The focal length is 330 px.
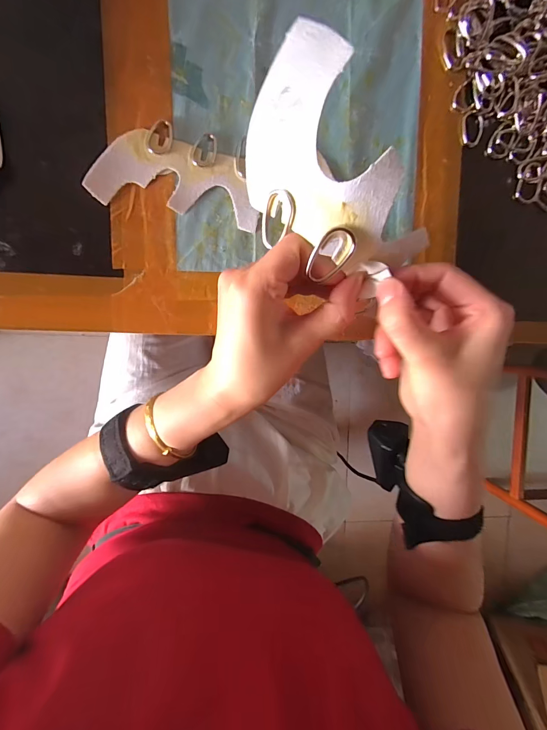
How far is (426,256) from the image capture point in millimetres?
291

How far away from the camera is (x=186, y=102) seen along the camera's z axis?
0.261 metres

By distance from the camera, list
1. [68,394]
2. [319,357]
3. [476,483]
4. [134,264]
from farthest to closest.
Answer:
[68,394], [319,357], [134,264], [476,483]

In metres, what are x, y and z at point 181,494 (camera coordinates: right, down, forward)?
(-0.100, 0.140, 0.353)

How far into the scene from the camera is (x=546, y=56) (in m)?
0.273

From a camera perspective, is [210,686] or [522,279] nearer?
[210,686]

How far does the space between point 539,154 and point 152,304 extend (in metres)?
0.365

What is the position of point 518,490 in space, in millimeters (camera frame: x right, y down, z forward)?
(750, 385, 999)

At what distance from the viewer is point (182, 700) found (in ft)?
0.496

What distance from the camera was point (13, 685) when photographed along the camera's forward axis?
15.4 cm

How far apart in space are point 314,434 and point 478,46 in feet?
1.401

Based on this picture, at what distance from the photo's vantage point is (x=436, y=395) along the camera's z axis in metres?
0.193

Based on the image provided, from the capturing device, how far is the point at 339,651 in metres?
0.207

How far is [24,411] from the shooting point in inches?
37.98

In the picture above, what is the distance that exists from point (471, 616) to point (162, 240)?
41.3 cm

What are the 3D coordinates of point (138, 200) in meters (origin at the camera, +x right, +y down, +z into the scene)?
(-0.108, -0.132, 0.262)

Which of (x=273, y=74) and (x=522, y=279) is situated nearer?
(x=273, y=74)

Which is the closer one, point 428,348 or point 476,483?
point 428,348

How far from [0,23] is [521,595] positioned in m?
1.831

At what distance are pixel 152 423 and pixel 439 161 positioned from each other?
1.069 ft

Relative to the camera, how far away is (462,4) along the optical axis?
0.272 metres

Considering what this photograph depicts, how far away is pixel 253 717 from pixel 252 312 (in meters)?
0.196

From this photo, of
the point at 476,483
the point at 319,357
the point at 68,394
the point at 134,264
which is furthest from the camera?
the point at 68,394
